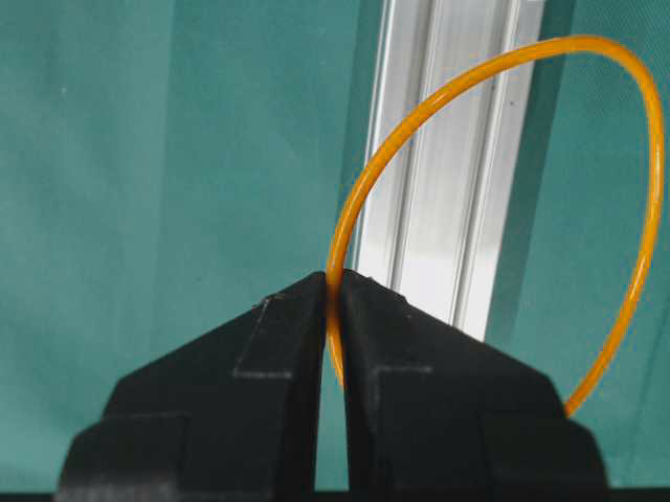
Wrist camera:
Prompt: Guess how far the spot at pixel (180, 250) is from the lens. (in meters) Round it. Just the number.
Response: 0.32

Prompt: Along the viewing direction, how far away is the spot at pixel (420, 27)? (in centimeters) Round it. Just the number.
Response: 27

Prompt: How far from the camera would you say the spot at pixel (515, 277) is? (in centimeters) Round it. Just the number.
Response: 33

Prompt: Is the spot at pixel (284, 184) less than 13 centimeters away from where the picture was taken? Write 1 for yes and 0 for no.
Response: 0

